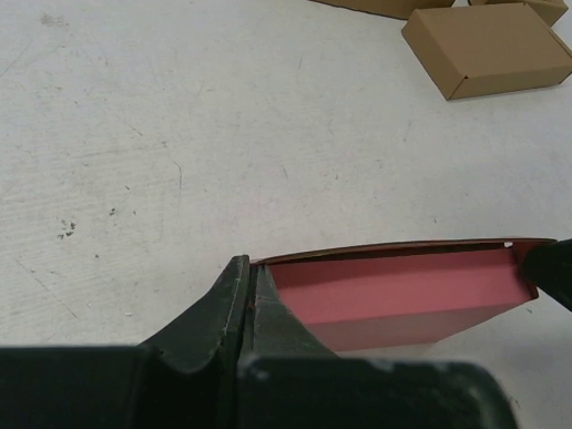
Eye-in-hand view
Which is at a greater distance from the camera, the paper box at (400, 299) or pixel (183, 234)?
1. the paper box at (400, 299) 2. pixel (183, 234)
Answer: 2
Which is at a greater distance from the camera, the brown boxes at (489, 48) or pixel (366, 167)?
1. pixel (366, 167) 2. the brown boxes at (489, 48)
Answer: 2
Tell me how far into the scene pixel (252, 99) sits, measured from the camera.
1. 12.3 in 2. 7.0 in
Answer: 1
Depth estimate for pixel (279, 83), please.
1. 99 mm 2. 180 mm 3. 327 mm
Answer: 3
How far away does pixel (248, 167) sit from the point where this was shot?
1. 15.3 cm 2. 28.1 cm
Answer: 2
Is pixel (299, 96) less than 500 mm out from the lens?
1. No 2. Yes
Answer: 2
